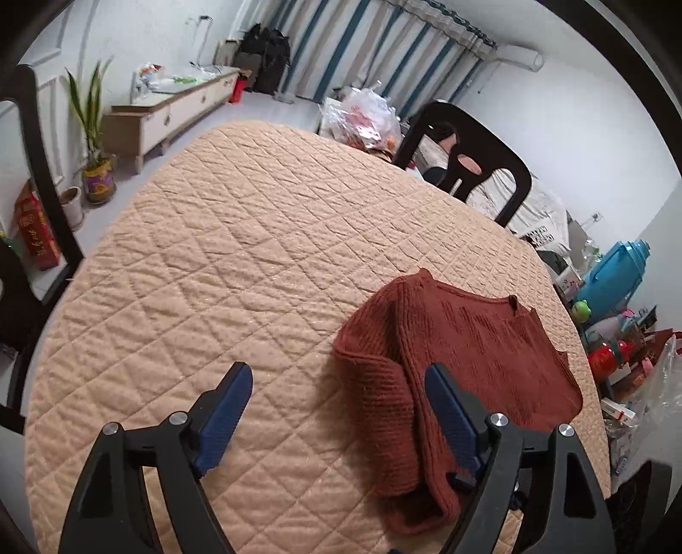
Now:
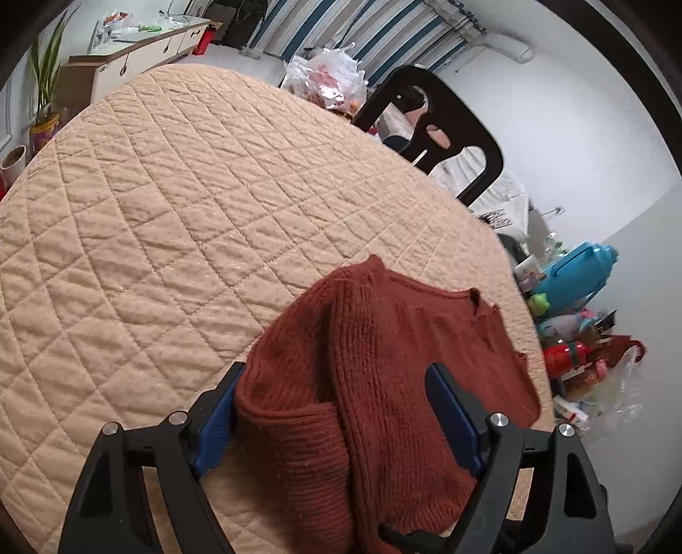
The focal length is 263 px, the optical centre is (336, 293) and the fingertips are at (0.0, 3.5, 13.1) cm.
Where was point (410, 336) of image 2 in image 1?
[455, 326]
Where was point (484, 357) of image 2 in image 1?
[523, 350]
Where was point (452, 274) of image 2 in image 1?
[491, 284]
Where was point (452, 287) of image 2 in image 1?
[491, 294]
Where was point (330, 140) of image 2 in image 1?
[378, 181]
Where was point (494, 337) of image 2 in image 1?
[533, 336]
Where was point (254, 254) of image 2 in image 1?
[336, 269]
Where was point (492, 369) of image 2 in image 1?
[532, 361]
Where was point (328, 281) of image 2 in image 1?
[391, 285]
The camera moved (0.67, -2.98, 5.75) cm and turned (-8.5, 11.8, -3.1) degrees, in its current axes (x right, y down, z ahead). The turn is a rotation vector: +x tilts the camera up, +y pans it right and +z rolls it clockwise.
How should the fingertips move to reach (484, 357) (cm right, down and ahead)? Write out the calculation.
In image 1: (523, 350)
Lens distortion: too large to triangulate
Estimated depth: about 24.2 cm
Right of the camera: about 15.8 cm
Down from the camera: about 6.9 cm
From the fingertips = (right, down, depth) - fingertips = (15.8, 6.9, 24.2) - (0.0, 3.5, 13.1) = (15.8, 3.4, 11.1) cm
Between the fingers? no
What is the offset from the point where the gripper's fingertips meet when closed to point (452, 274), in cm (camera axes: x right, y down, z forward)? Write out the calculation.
In image 1: (491, 284)
Lens distortion: too large to triangulate
Estimated depth: about 31.0 cm
Right of the camera: about 14.7 cm
Down from the camera: about -2.4 cm
From the fingertips = (right, down, depth) - fingertips = (14.7, -2.4, 31.0) - (0.0, 3.5, 13.1) = (14.7, -5.9, 17.9) cm
Between the fingers? no
